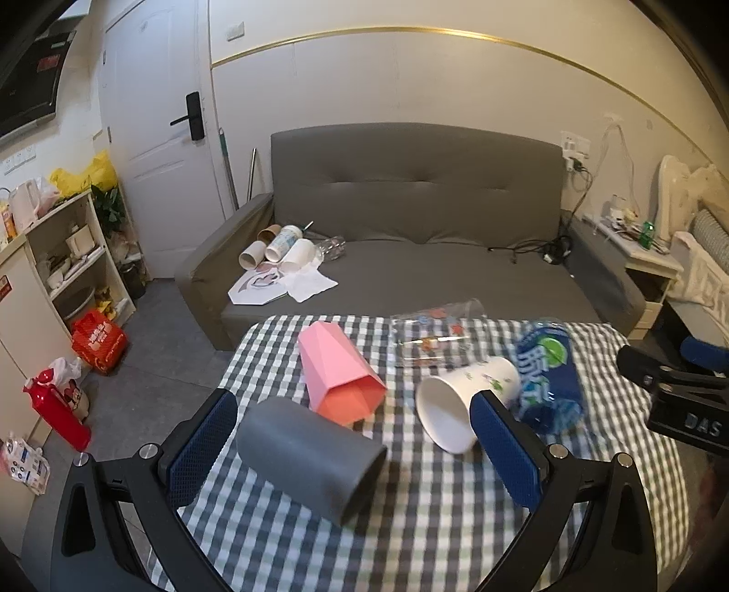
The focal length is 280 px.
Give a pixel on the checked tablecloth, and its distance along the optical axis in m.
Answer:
[433, 523], 0.169 m

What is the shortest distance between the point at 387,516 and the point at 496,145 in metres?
1.094

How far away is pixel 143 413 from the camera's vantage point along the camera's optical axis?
31.53 inches

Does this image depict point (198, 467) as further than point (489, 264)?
No

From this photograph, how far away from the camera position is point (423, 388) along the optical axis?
235mm

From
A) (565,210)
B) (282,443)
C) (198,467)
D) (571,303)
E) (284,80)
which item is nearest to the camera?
(198,467)

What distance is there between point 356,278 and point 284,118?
76.3 cm

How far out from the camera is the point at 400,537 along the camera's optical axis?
6.40 inches

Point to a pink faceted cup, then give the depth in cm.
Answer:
(339, 371), 23.0 cm

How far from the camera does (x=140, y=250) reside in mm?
1477

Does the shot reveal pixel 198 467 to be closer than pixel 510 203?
Yes

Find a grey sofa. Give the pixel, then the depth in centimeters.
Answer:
[410, 237], 100.4 centimeters

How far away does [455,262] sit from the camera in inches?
34.26

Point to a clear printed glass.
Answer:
(437, 337)

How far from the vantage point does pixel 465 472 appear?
0.202 meters

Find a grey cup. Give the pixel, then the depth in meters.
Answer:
(310, 458), 0.162 meters

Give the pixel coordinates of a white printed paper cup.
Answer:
[464, 402]

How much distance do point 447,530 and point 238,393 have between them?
24.9 centimetres

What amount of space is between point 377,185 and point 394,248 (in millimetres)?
244

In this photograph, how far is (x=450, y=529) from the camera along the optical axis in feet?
0.532

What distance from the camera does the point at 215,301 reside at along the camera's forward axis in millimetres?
773

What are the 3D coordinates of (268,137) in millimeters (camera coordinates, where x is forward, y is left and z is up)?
(986, 368, 742)

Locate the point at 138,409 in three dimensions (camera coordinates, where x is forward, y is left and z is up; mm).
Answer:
(814, 854, -383)
